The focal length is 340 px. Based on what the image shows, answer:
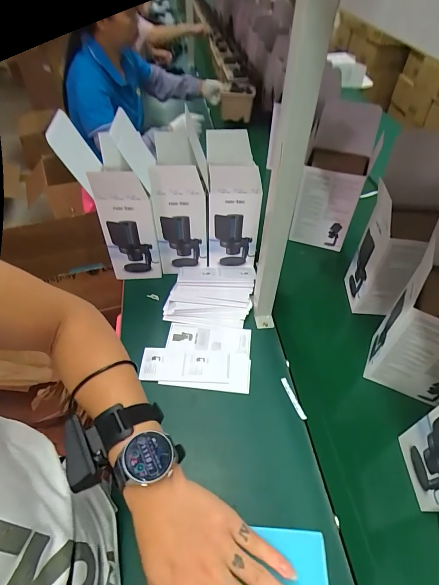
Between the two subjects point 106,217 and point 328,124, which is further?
point 328,124

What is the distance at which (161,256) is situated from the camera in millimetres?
820

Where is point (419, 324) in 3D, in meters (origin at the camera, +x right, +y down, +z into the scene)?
(0.317, 0.051, 0.535)

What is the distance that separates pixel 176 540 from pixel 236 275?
0.589 metres

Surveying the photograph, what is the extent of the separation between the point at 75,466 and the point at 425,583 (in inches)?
25.59

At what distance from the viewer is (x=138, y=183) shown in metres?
0.651

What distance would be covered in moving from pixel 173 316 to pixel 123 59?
0.970m

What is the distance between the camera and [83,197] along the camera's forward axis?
1549 mm

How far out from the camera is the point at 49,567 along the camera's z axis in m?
0.307

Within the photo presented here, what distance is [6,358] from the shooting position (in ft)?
2.961

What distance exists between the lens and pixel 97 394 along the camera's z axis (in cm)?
36.8

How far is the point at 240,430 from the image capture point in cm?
60.8

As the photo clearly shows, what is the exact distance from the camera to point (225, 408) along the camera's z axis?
63.7cm

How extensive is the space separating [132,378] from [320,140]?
2.720ft

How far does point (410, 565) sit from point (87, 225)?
4.371 ft

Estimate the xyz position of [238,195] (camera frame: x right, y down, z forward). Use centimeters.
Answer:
(3.8, -20.0, 69.4)

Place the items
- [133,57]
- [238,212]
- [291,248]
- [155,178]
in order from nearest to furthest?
1. [155,178]
2. [238,212]
3. [291,248]
4. [133,57]

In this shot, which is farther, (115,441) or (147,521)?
(115,441)

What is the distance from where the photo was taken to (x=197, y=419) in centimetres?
61.9

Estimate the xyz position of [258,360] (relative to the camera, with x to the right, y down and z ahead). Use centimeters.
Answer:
(8.2, 14.3, 71.1)

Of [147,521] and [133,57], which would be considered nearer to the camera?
[147,521]

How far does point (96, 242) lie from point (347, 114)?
95.1cm

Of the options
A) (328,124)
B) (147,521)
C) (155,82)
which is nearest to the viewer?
(147,521)
